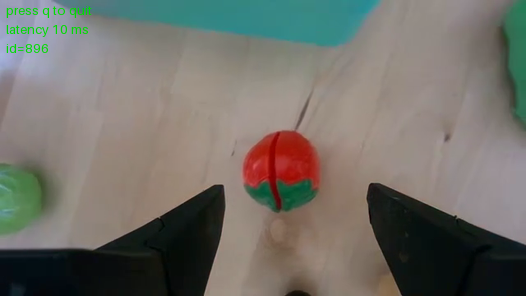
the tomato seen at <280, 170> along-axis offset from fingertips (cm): 2
